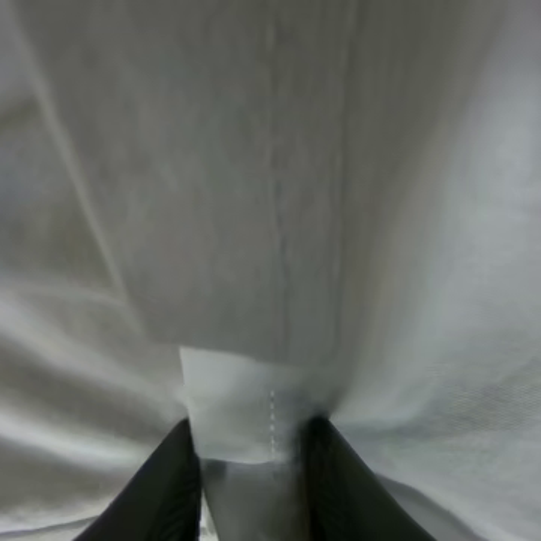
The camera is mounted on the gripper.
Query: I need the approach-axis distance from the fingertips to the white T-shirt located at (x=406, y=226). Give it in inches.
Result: Something like 0.6 inches.
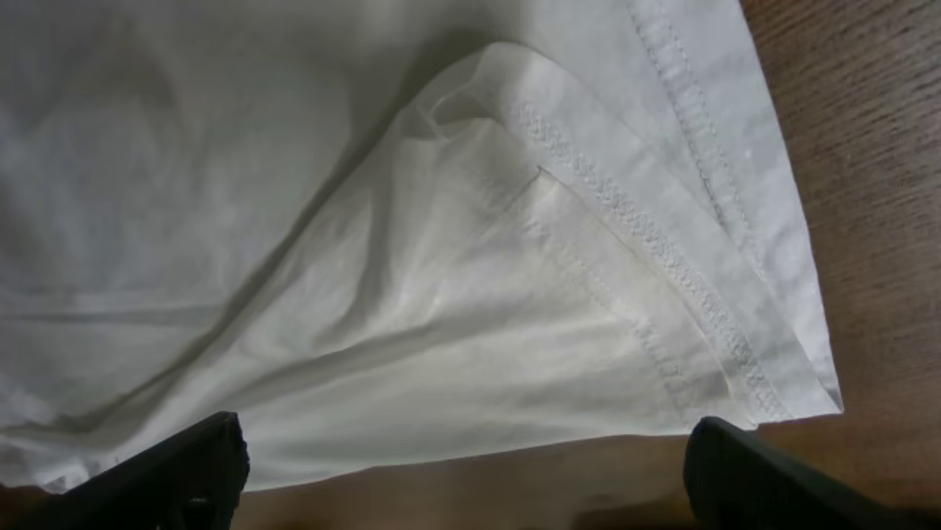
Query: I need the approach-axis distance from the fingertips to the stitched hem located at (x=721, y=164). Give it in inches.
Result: Something like 2.1 inches.
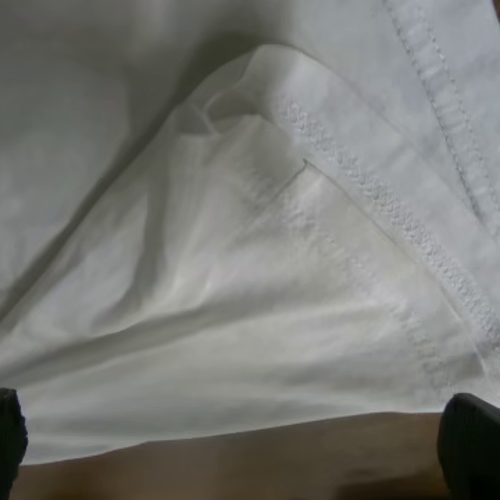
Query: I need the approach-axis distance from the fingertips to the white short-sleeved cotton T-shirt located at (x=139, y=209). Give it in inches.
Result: Something like 3.5 inches.
